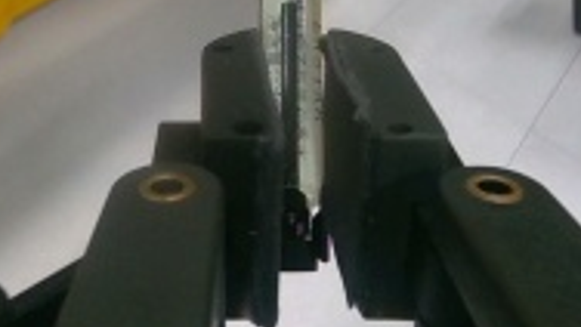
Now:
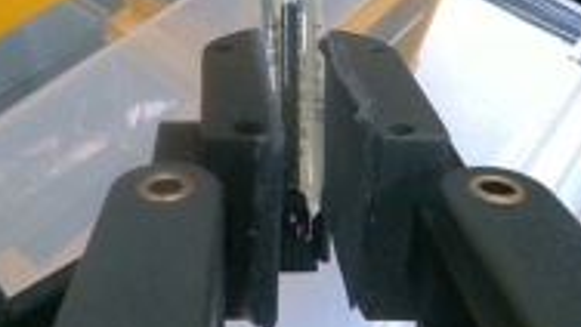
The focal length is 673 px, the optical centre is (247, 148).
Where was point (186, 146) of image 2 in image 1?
on the gripper
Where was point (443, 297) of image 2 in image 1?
on the gripper
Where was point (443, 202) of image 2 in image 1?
on the gripper
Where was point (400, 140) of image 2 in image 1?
on the gripper
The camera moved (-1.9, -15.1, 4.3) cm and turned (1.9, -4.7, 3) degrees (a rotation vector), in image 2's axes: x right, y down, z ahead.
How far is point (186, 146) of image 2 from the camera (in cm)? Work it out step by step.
In image 1: it moves with the camera, so can't triangulate
Depth ≈ 9.6 cm
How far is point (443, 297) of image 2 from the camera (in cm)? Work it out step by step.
In image 1: it moves with the camera, so can't triangulate
Depth ≈ 8.0 cm
